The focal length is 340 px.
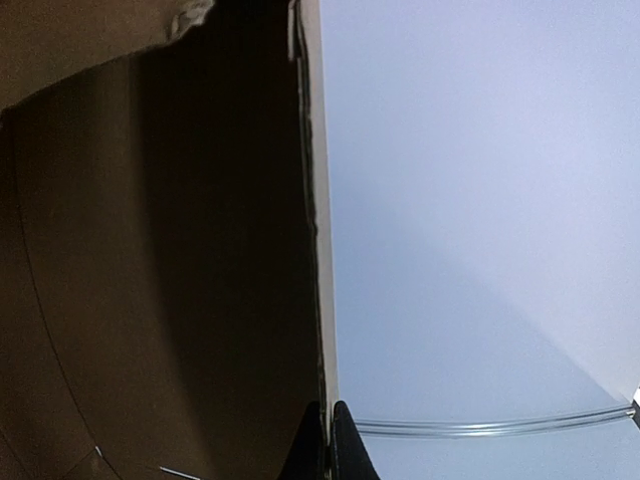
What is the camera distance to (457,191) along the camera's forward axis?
0.608m

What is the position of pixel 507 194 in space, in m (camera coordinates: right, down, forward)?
(0.361, -0.087, 0.587)

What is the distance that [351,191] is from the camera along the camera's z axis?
651 millimetres

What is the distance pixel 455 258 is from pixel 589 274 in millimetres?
323

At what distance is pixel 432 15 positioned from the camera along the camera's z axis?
1.734 feet

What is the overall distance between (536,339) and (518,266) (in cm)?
19.1

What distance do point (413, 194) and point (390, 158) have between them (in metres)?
0.081

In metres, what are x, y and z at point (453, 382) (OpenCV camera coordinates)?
(0.310, 0.331, 0.710)

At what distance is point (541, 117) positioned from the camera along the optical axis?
0.535 metres

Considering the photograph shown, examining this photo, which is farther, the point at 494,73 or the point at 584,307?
the point at 584,307

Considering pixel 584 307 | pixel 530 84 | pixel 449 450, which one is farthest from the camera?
pixel 449 450

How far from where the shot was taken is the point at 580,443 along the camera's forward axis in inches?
23.14

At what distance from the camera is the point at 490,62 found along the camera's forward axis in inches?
20.87

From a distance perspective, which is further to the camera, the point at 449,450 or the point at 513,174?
the point at 449,450

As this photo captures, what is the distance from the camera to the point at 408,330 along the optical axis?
700 mm

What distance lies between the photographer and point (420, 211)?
63.3 centimetres

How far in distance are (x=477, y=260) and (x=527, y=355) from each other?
0.280 meters
